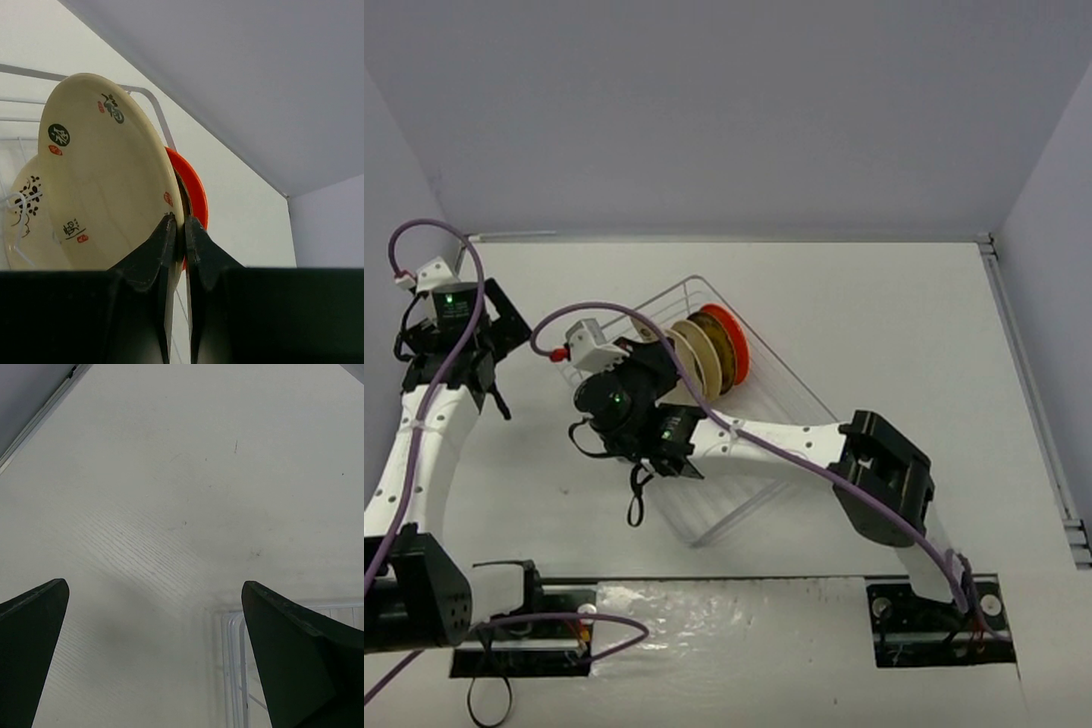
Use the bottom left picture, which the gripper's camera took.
Q1. The spot at <59, 608> — depth?
A) 135 mm
B) 245 mm
A1. A

Q2. How far do you reckon the spot at <41, 517> is from the spot at <97, 388>?
A) 344 mm
B) 165 mm
C) 79 mm
D) 716 mm
A2. B

Q3. the depth at the spot at <9, 454>?
A) 213 mm
B) 315 mm
A3. B

Q4. Work out how far the dish rack located at <229, 625> is from the camera's viewpoint.
A) 339 mm
B) 175 mm
A4. A

